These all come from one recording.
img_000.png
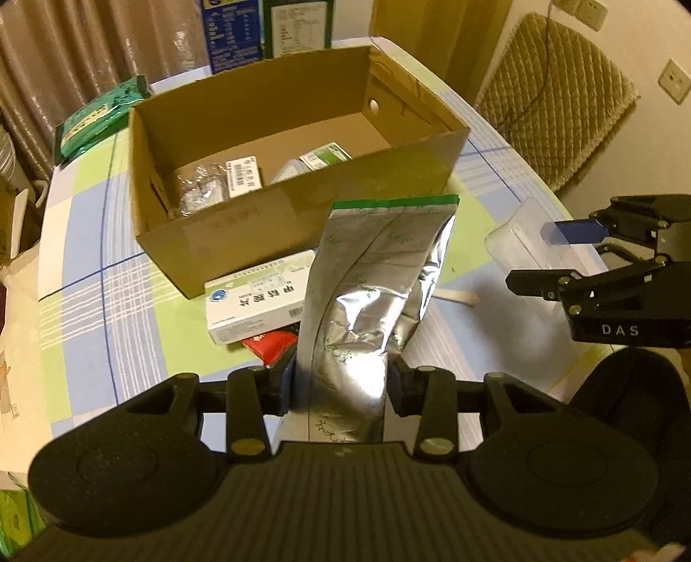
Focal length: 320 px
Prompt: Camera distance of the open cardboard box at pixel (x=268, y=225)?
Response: 28.2 centimeters

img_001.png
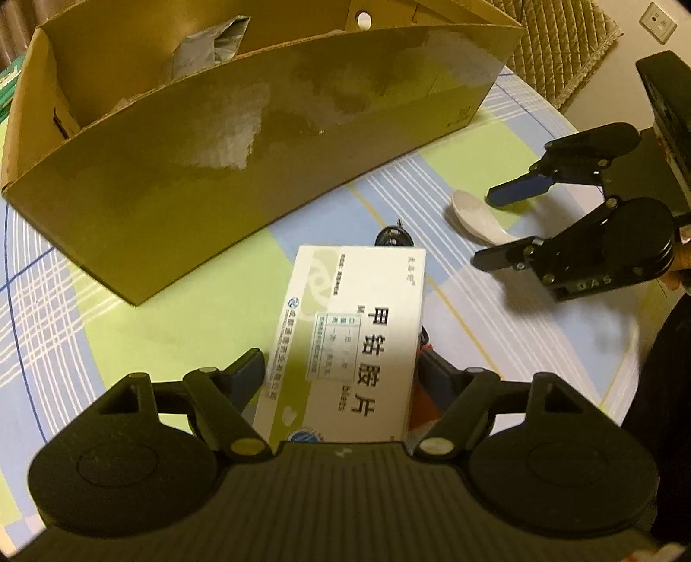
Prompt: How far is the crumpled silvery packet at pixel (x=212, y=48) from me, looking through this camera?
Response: 14.7 centimeters

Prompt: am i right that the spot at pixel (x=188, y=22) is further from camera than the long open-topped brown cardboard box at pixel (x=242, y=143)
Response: yes

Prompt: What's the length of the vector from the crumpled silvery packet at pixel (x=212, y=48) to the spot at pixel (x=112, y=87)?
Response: 15.2 centimeters

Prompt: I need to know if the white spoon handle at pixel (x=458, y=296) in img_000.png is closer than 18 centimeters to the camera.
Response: no

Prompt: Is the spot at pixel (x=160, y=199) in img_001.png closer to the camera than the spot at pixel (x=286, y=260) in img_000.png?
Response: yes

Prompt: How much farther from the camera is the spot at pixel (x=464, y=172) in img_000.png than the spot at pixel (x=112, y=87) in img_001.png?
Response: 24.3 centimeters

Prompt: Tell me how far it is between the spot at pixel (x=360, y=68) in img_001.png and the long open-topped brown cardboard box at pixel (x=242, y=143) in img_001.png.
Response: 6.5 centimeters

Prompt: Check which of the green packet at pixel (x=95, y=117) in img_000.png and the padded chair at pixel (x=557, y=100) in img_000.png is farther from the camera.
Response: the padded chair

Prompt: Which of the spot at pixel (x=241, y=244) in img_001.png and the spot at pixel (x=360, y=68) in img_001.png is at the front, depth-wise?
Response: the spot at pixel (x=360, y=68) in img_001.png

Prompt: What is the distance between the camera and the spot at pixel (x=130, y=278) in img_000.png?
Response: 32.8 centimeters

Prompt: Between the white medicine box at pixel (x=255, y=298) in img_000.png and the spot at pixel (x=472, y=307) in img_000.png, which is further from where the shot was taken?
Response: the spot at pixel (x=472, y=307) in img_000.png

